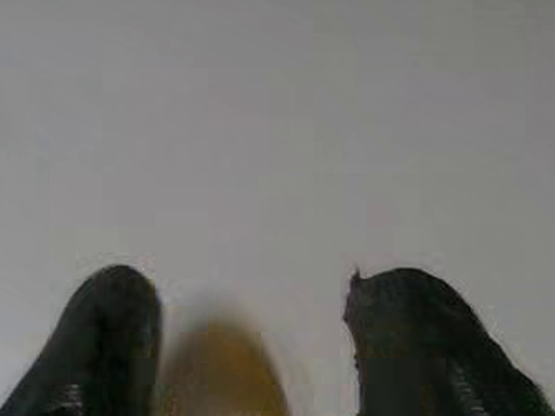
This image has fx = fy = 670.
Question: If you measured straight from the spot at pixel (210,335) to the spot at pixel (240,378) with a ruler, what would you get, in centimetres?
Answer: ~2.0 cm

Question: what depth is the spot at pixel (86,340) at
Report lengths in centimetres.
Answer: 7.5 cm from the camera.

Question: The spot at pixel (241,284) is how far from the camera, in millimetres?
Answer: Depth: 225 mm.

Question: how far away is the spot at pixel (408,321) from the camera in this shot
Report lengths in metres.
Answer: I'd estimate 0.082 m.

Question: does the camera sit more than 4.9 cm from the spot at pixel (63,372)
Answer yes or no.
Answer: yes

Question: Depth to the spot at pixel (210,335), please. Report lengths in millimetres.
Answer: Depth: 201 mm.

